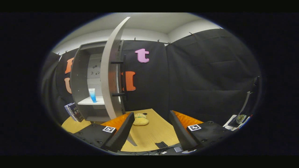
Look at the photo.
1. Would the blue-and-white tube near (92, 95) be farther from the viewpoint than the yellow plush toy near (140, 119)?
no
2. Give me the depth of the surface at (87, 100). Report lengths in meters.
0.498 metres
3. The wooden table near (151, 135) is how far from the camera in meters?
0.442 metres
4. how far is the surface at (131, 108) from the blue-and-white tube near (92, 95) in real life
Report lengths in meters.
0.650 metres
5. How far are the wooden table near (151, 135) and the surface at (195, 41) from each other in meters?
1.310 metres
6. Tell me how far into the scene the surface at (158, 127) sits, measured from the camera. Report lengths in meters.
0.539 metres
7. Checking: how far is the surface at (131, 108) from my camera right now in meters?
1.004 metres
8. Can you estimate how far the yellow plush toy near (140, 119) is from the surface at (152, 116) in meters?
0.168 metres
